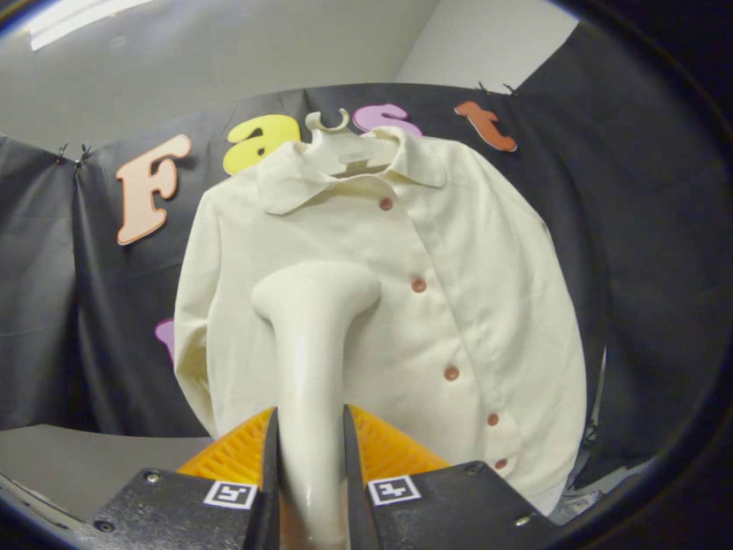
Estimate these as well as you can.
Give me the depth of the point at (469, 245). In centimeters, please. 30.3 centimeters.
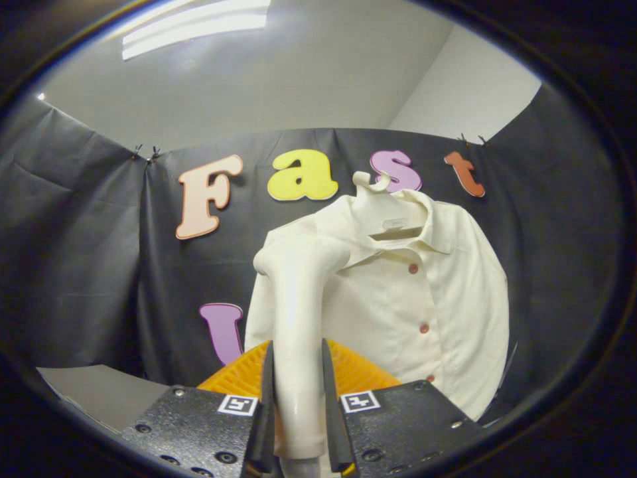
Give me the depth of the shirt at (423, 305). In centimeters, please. 25.8 centimeters.
